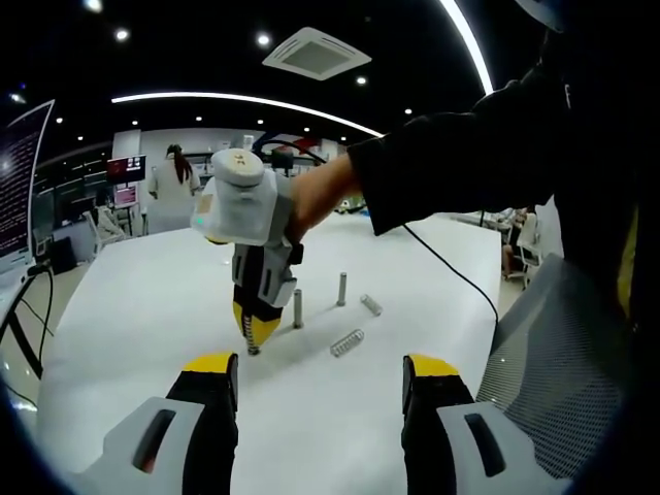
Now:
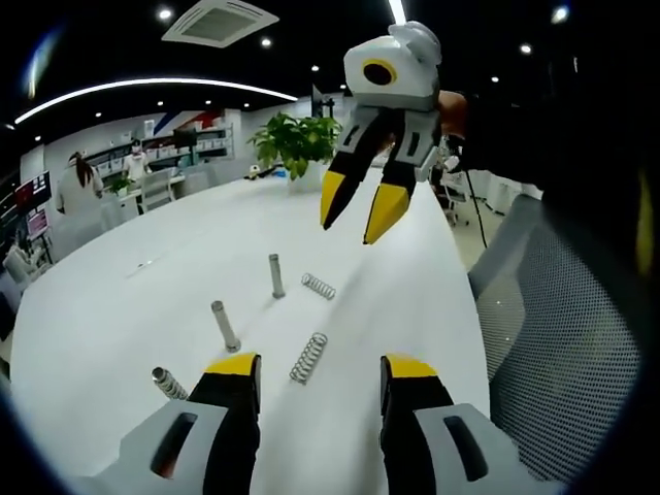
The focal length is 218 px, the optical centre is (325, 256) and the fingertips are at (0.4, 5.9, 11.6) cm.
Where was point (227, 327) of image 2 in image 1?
[299, 310]
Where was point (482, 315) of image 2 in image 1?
[488, 369]
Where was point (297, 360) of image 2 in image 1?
[338, 342]
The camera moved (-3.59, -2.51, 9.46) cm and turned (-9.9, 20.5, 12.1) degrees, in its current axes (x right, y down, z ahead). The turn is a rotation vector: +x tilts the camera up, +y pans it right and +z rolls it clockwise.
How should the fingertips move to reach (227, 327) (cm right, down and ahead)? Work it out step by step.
Same point in image 1: (299, 310)
Lens distortion: too large to triangulate
Estimated depth ≈ 17.9 cm
Right of the camera ≈ -9.0 cm
Down from the camera ≈ 6.5 cm
From the fingertips = (right, down, depth) − fingertips = (-9.0, 6.5, 17.9) − (0.4, 5.9, 11.6) = (-9.4, 0.6, 6.3) cm
Between the fingers? no
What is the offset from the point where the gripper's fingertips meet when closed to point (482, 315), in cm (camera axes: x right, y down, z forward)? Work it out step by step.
Same point in image 1: (488, 369)
Lens distortion: too large to triangulate
Estimated depth ≈ 24.4 cm
Right of the camera ≈ 22.2 cm
Down from the camera ≈ 8.3 cm
From the fingertips = (right, down, depth) − fingertips = (22.2, 8.3, 24.4) − (0.4, 5.9, 11.6) = (21.8, 2.4, 12.8) cm
Between the fingers? no
